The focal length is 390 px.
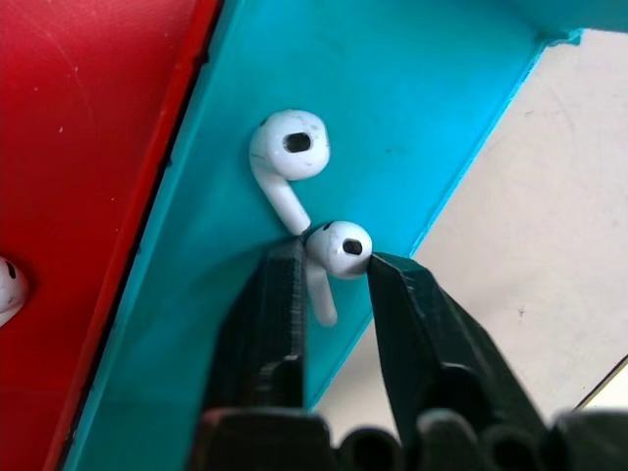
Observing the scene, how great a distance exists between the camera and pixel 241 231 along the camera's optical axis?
9.5 cm

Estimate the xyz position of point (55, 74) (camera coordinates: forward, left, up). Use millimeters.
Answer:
(91, 61, 39)

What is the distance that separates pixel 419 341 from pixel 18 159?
10.4 cm

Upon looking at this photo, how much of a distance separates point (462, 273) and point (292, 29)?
8.6 cm

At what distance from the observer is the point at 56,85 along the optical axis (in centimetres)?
9.2

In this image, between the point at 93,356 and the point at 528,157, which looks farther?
the point at 528,157

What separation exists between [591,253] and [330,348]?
3.75 inches

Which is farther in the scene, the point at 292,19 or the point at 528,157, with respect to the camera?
the point at 528,157

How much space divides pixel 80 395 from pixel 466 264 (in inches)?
4.23

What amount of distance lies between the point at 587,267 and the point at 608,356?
5.3 centimetres

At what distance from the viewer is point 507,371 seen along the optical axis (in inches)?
2.56

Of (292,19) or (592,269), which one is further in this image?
(592,269)

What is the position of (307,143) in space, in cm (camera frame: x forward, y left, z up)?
(8.6, 0.1, 2.0)

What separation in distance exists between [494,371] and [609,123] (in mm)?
92

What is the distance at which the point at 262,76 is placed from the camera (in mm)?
84

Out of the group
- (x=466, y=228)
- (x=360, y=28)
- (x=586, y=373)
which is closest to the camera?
(x=360, y=28)

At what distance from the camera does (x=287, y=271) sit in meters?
0.077

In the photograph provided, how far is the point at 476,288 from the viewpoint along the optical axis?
12.7 cm

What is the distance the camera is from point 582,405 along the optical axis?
0.555ft

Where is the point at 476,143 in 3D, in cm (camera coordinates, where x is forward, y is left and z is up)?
(11.1, -4.8, 2.7)

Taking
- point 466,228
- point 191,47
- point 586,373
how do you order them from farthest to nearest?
point 586,373, point 466,228, point 191,47

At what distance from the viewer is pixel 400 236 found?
11.9 centimetres

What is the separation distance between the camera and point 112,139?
10.0cm
